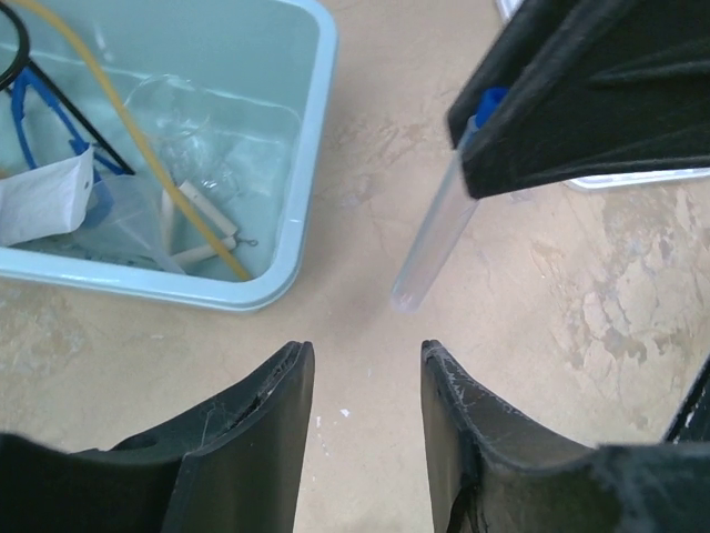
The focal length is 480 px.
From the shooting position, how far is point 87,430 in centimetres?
35.0

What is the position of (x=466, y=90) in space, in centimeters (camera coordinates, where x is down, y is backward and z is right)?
(-4.5, -12.0, 2.9)

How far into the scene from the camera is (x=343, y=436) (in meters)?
0.374

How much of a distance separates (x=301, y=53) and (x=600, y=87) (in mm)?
289

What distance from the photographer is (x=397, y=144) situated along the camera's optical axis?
46.4 centimetres

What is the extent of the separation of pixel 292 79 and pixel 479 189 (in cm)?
29.8

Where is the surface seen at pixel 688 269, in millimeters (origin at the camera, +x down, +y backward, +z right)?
(3, -473, 351)

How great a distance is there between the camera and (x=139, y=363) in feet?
1.209

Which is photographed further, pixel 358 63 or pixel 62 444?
pixel 358 63

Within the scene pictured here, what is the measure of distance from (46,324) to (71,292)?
0.028 metres

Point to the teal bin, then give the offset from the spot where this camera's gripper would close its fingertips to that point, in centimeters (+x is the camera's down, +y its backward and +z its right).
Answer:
(304, 189), offset (-7.0, -12.6, -3.2)

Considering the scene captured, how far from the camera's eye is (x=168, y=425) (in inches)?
3.32

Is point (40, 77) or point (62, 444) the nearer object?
point (40, 77)

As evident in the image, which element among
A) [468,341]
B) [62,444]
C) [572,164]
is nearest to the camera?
[572,164]

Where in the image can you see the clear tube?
(433,239)

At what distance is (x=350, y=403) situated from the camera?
0.382m

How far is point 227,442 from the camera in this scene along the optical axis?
72 mm

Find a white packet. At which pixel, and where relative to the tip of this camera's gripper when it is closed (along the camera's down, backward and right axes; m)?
[41, 200], offset (-0.071, -0.188, -0.214)

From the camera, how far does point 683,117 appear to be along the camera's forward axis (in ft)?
0.332

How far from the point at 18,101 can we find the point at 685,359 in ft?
2.063
